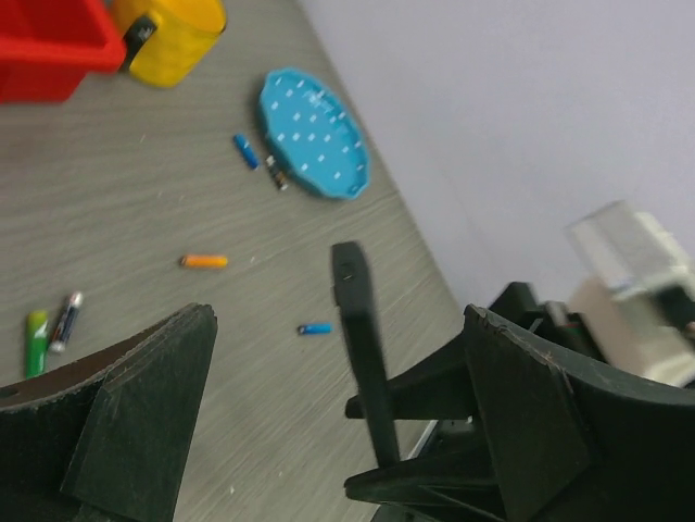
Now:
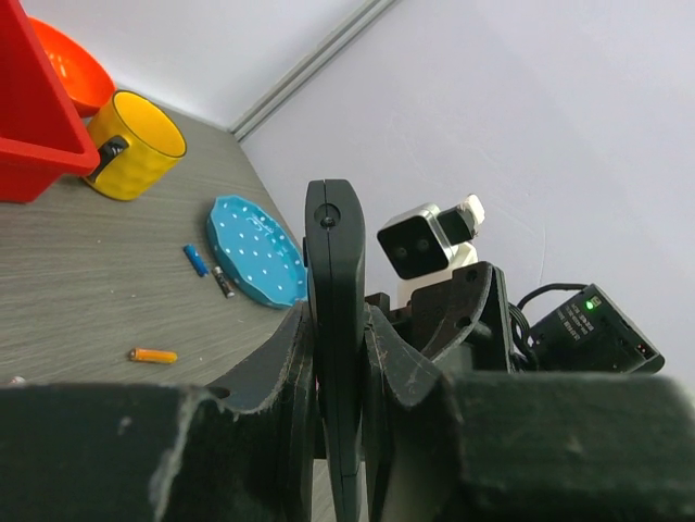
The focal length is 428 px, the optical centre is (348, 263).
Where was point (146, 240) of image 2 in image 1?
[192, 133]
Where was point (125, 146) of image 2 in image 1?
[154, 27]
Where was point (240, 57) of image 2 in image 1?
out of view
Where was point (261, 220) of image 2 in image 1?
[318, 96]
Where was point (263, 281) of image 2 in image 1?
[319, 169]
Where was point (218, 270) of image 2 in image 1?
[271, 161]
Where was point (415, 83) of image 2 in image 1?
out of view
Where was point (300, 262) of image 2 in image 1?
[360, 144]
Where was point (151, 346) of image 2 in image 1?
[202, 251]
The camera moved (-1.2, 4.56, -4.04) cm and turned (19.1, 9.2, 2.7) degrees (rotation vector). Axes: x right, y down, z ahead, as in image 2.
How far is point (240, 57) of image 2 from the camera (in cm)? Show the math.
Same point in image 1: out of view, so can't triangulate
Estimated depth ≈ 72.9 cm
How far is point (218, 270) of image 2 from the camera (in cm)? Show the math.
Same point in image 1: (271, 161)
Lens distortion: small
Without the rotation = (271, 161) rotated by (-19.1, -9.2, -2.7) degrees = (198, 310)
Disparity in y = 310 - 270 = 40 px
Pixels from centre = 310 - 263 = 47 px
Depth = (focal length × move down - pixels from centre × move ahead) / disparity = (428 × 4.56 - 47 × (-4.04)) / 40 = (1951.68 - (-189.88)) / 40 = 2141.56 / 40 = 53.5 cm
